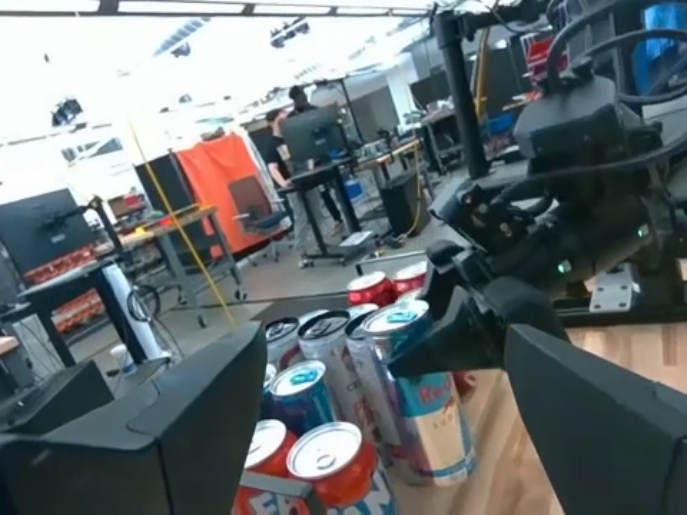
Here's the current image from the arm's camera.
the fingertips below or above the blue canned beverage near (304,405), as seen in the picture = above
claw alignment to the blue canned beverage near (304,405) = left: 44 millimeters, then down: 186 millimeters
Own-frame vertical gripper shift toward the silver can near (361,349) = down
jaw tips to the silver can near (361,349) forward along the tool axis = 244 millimeters
